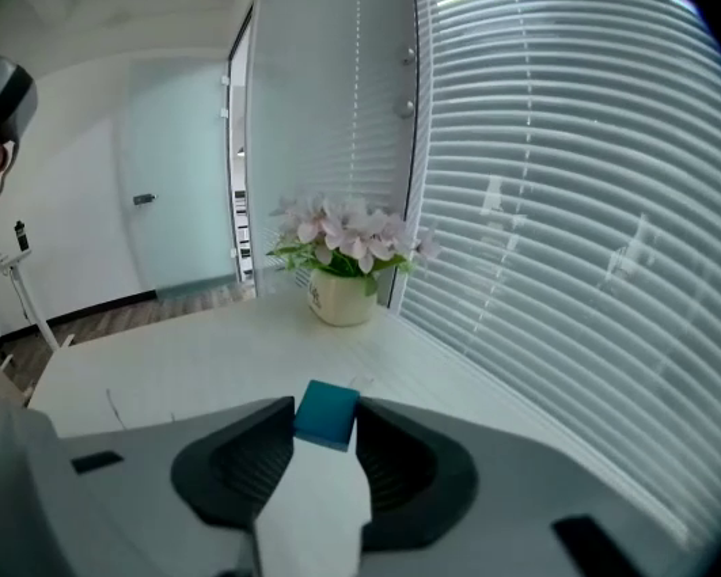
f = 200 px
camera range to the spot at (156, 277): 142.9 cm
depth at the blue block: 9.2 cm
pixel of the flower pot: (342, 293)
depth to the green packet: Green packet not visible
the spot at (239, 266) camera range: 202.2 cm
